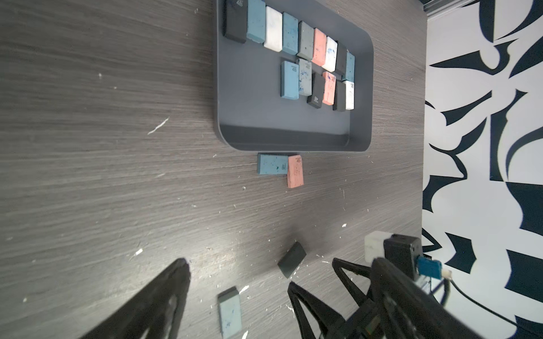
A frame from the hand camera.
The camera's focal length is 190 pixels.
[request] Spatially speaking, is the gripper on the right-hand side of the pink eraser near (319, 41)? True or false?
[reply] False
[request] What's the vertical direction in the image for the gripper to retreat from the pink eraser near (319, 41)?
[reply] Down
[request] Assuming the fingertips can cover 10 centimeters in a straight line, is the blue eraser near (257, 18) too far for them to reach? True or false?
[reply] True
